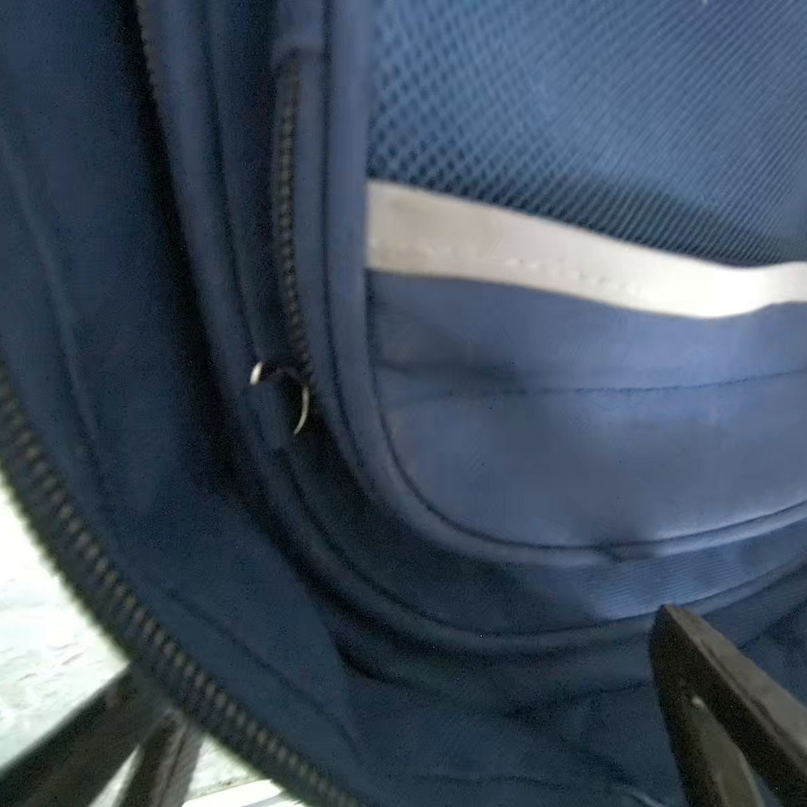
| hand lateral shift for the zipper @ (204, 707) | left 1.3 inches |
